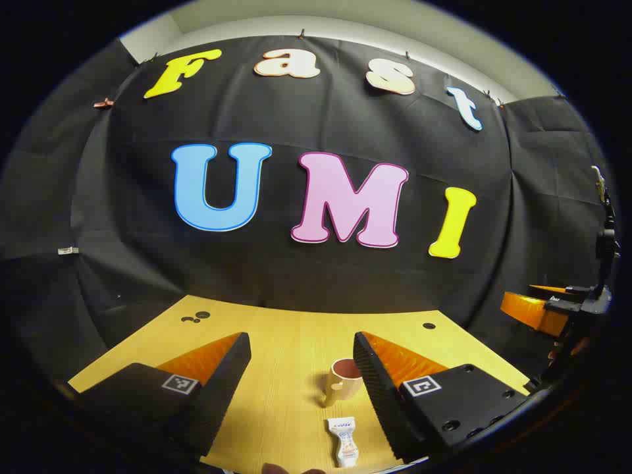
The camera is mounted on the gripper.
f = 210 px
distance from camera to the surface at 139,279 - 54.0 centimeters
camera depth of the surface at 244,280 - 66.6 centimeters
more remote of the wooden desktop near 286,342 and the beige cup near 343,381 - the wooden desktop
